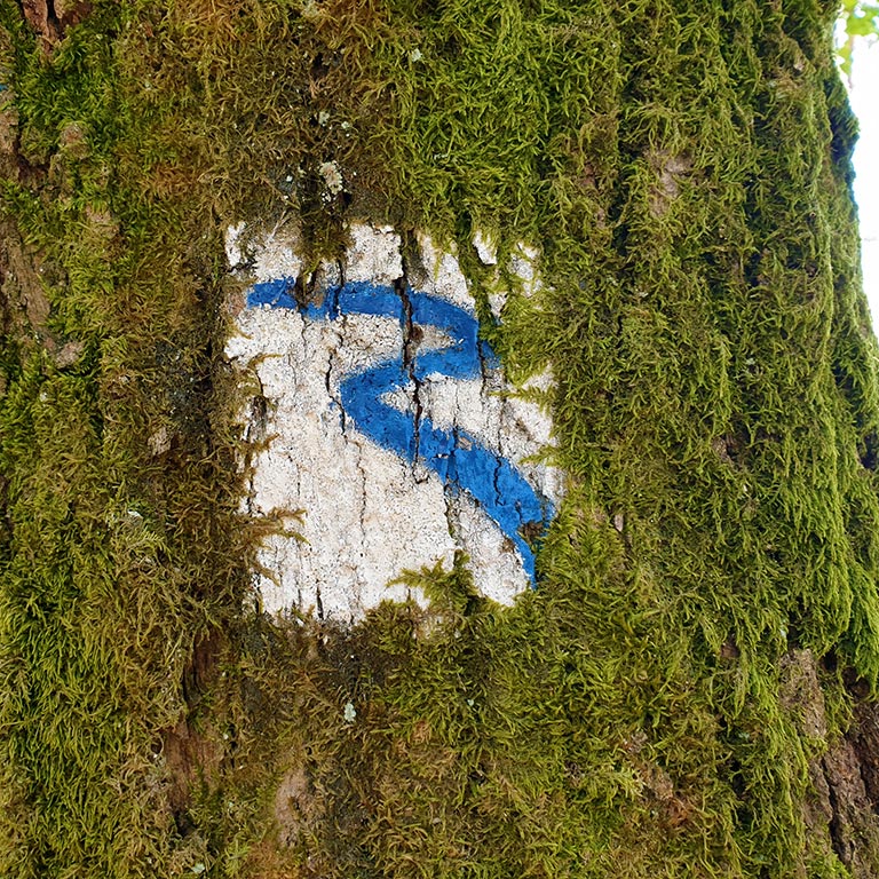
What depth would a depth sensor at the camera report for the hiking trail marker at pixel (381,429), in cm? No need to be exact. 31
From the camera's point of view, is the spot at pixel (400,413) more than 50 centimetres away? (yes/no) No
From the camera, how far is the spot at pixel (434,395), in cm? No need to be exact. 31
